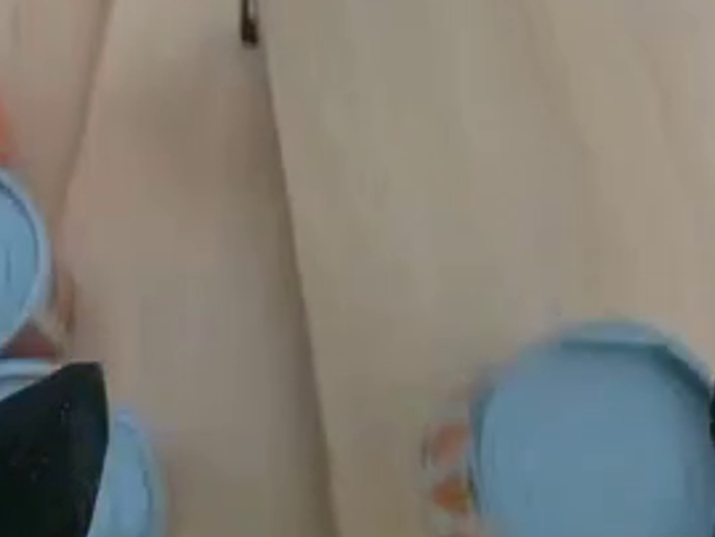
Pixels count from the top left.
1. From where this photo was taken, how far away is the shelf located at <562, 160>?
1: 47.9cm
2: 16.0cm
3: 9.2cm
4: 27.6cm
4
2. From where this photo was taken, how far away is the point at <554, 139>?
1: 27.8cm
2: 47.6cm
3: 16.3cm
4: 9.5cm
1
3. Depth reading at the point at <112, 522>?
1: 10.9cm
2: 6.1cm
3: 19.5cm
3
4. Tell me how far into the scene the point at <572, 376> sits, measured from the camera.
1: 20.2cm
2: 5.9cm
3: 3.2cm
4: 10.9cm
1
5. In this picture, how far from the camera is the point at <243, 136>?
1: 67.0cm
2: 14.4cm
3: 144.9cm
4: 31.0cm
4
